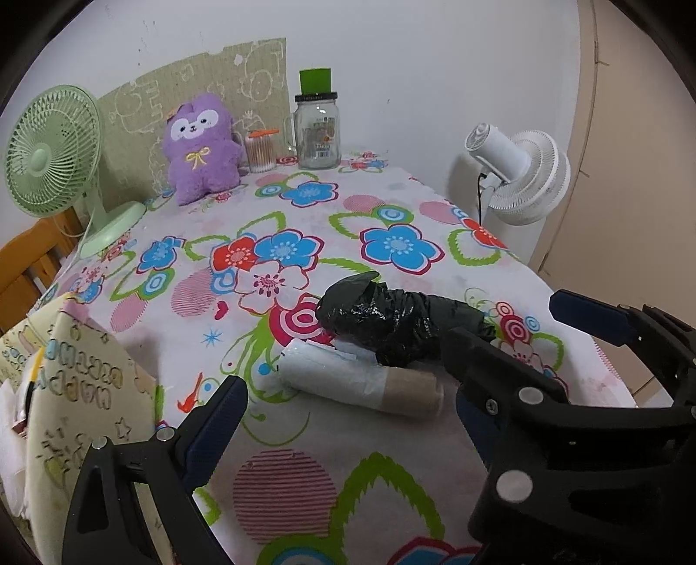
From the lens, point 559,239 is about 35 inches away.
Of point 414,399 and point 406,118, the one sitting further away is point 406,118.
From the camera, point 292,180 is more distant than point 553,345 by 9 inches.
